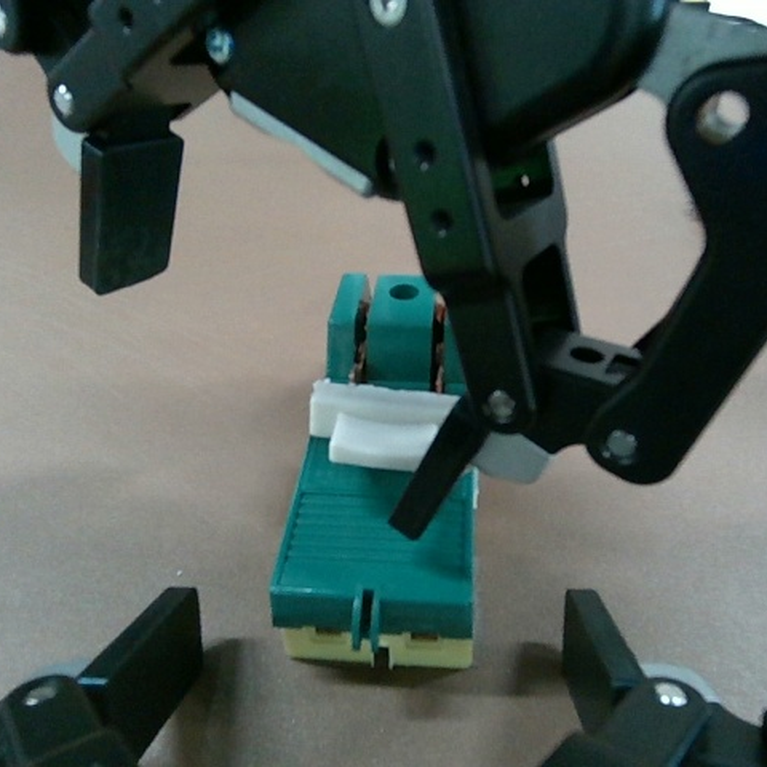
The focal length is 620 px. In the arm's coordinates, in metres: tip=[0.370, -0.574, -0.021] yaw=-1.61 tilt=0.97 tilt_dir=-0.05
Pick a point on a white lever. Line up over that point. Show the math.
White lever: pixel (376, 425)
Where the gripper would land: (380, 624)
Gap right in the picture: about 0.001 m
Gap up in the picture: about 0.019 m
Picture right, in the arm's axes = (cos(yaw), sin(yaw)) = (cos(-1.61), sin(-1.61)) = (-0.039, -0.999)
Picture up, in the arm's axes = (-sin(yaw), cos(yaw)) = (0.999, -0.039)
Move = gap right * picture right + gap up * picture up = 0.001 * (-0.039, -0.999) + 0.019 * (0.999, -0.039) = (0.019, -0.002) m
Target = tip + move = (0.370, -0.574) + (0.019, -0.002) = (0.389, -0.576) m
Length of the move = sqrt(0.019^2 + (-0.002)^2) = 0.019 m
Lined up already (within 0.02 m)? 0.019 < 0.02, so yes
